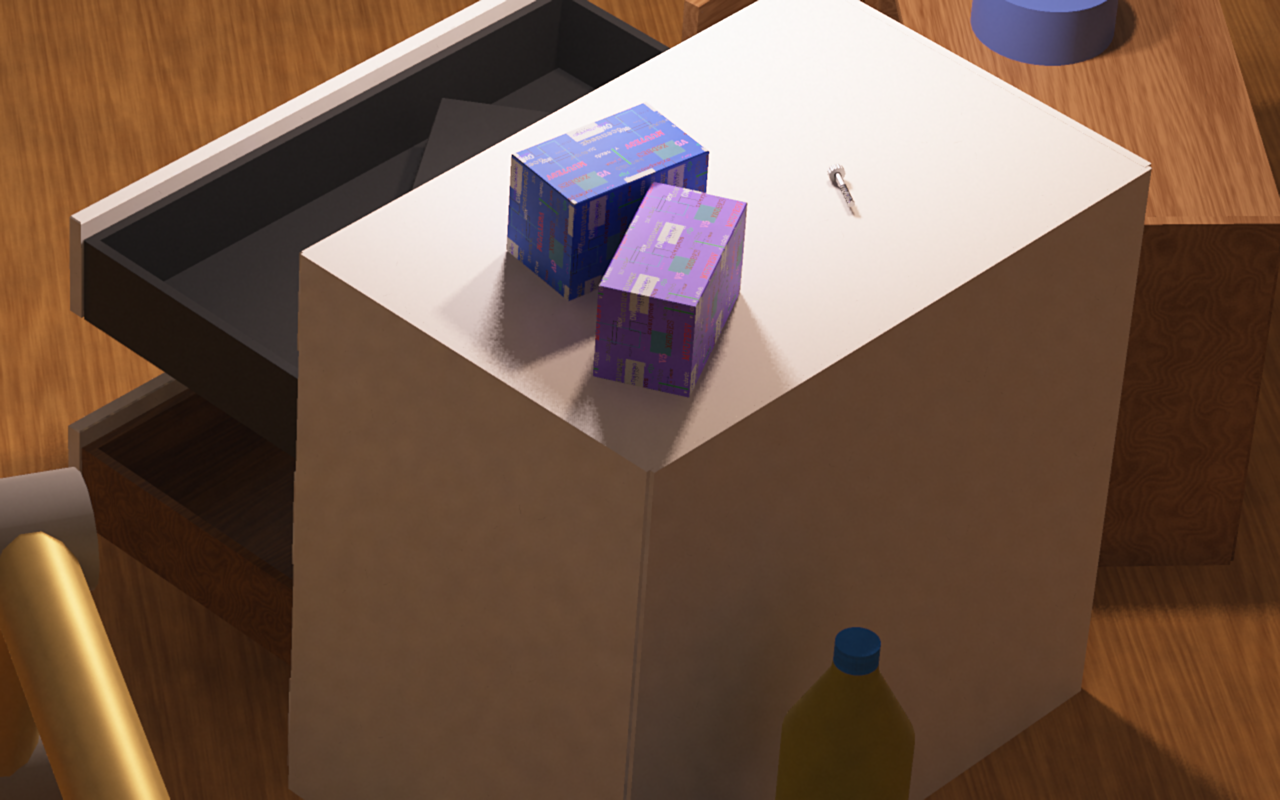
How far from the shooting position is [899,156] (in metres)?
3.819

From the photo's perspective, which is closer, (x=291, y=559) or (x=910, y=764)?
(x=910, y=764)

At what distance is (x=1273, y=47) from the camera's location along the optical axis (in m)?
4.794

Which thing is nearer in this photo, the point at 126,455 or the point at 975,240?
the point at 975,240

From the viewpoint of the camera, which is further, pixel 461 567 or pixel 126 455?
pixel 126 455

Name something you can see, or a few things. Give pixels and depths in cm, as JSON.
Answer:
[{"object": "bolt", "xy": [838, 177], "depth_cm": 378.1}]

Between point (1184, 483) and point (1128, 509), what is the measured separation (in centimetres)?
4.6

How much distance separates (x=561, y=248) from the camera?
11.976ft

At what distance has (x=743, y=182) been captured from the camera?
378.5 cm

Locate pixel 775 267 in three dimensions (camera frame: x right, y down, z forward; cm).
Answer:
(8.9, -8.7, 371.0)

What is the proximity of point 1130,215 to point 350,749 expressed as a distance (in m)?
0.651

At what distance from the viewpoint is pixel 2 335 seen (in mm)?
4374

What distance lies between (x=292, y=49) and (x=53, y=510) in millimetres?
1197

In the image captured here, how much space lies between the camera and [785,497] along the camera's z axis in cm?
366.4

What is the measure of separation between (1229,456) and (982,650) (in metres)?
0.312

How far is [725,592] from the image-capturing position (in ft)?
12.019

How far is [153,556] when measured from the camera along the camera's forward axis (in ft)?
13.103

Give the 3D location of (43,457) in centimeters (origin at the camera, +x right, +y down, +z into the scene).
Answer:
(-45.0, 4.3, 425.7)
